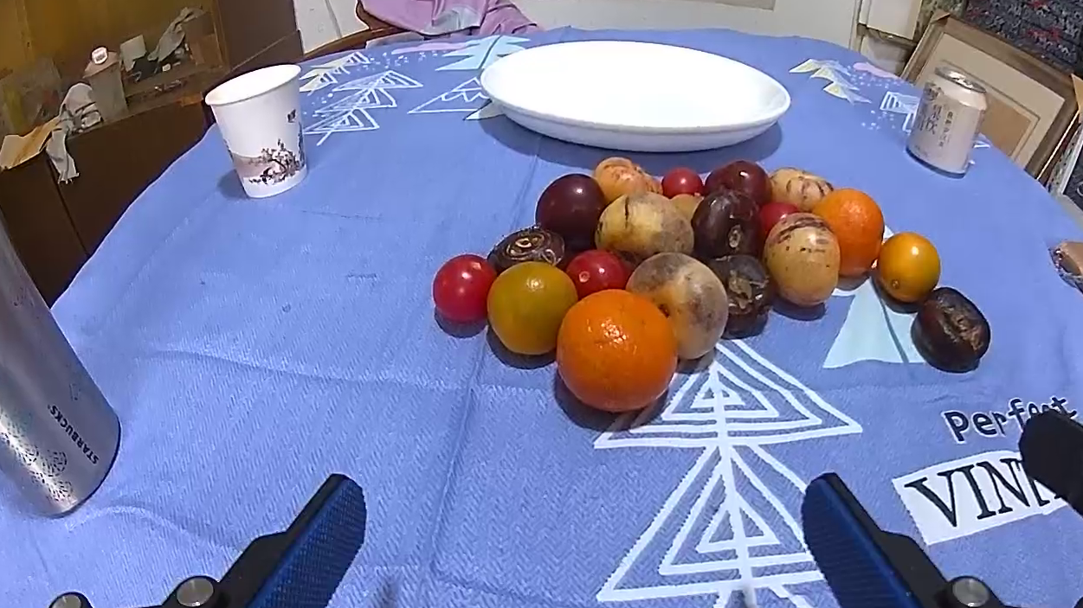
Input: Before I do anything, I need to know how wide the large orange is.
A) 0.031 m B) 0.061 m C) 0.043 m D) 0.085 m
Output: C) 0.043 m
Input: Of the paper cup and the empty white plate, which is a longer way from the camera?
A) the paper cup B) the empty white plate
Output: B) the empty white plate
